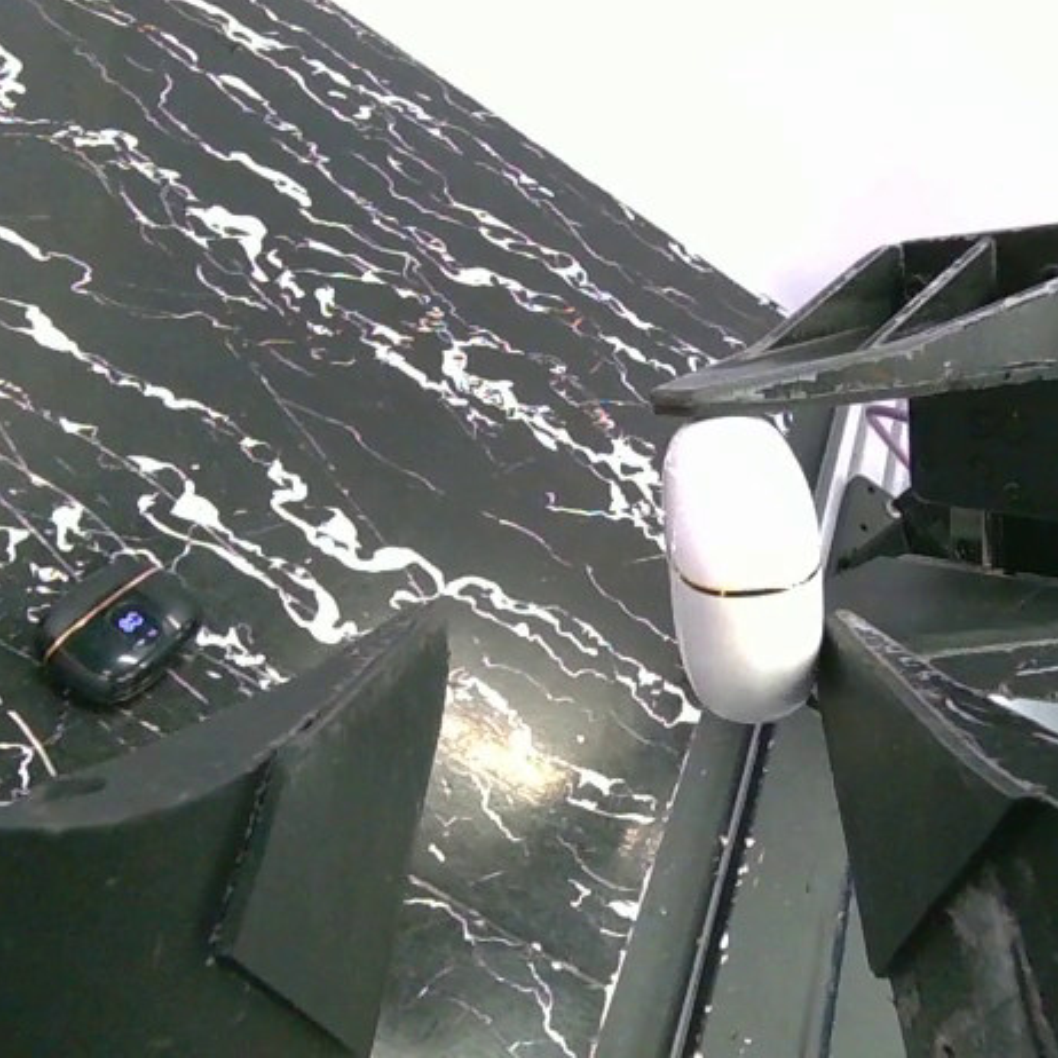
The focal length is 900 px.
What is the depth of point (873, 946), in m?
0.114
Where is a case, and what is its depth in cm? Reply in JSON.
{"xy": [743, 566], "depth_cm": 12.6}
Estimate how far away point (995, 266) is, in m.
0.180
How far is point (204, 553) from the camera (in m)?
0.380
